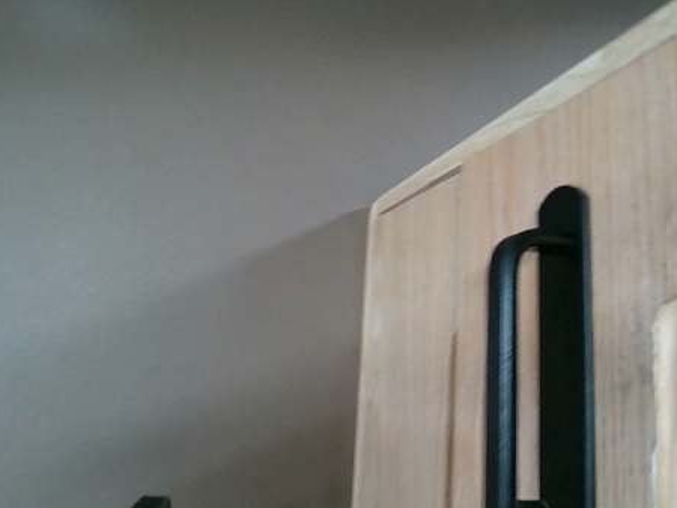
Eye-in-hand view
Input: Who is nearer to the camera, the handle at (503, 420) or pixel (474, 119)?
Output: handle at (503, 420)
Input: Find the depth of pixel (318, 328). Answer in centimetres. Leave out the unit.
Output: 44.6
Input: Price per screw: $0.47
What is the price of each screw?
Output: Each screw costs $0.47.
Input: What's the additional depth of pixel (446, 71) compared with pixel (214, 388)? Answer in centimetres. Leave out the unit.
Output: 9.9
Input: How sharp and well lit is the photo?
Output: The photo is rather dim and slightly blurry.
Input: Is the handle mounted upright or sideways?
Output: Upright.
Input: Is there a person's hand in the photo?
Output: No, there isn't.
